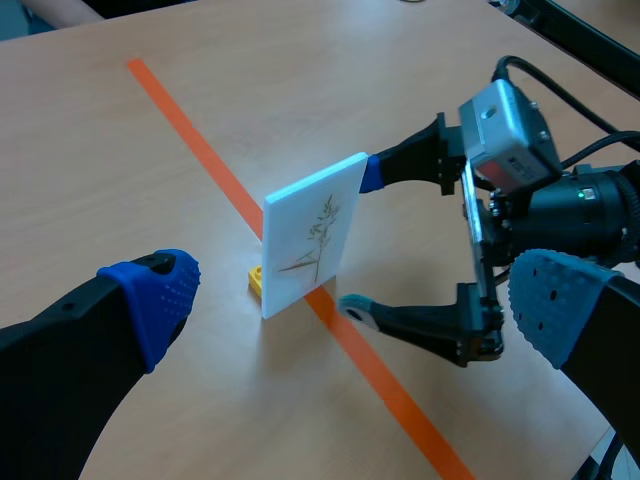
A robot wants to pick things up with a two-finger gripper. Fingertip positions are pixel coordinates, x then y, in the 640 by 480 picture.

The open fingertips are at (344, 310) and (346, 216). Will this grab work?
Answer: No

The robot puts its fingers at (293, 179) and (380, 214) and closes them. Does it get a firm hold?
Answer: Yes

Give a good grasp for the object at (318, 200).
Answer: [[251, 236], [369, 186]]

